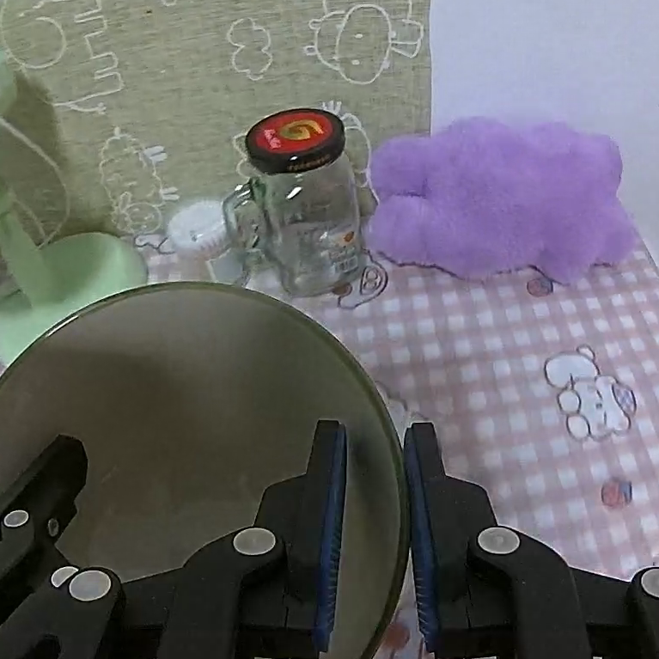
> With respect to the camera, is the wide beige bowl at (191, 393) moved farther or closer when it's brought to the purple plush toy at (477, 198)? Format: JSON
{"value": "farther"}
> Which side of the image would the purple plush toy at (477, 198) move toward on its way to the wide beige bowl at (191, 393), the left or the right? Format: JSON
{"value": "left"}
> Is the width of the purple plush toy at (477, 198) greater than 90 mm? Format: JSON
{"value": true}
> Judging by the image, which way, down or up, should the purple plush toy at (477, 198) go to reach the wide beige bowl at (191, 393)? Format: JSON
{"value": "down"}
